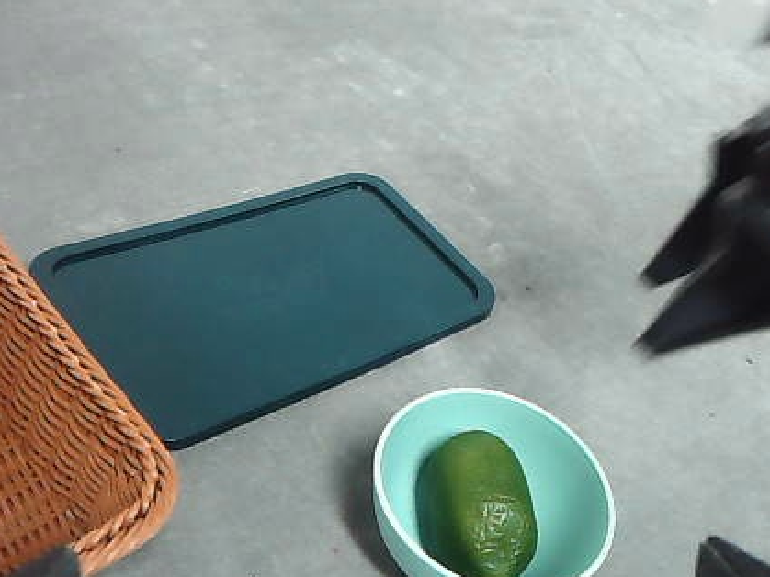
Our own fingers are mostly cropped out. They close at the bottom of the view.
nearer jaws the tray seen at (228, 313) vs the teal bowl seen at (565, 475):
the teal bowl
forward gripper travel left to the wicker basket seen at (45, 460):
10 inches
the wicker basket lateral side relative to the gripper:
left
